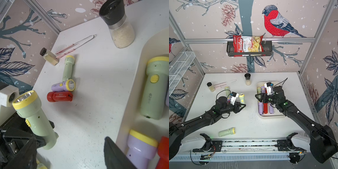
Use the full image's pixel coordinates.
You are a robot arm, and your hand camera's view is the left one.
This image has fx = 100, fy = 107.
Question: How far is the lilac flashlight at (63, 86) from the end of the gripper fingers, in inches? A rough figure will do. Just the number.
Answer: 12

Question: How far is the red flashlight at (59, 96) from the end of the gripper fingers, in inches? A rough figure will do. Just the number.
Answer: 12

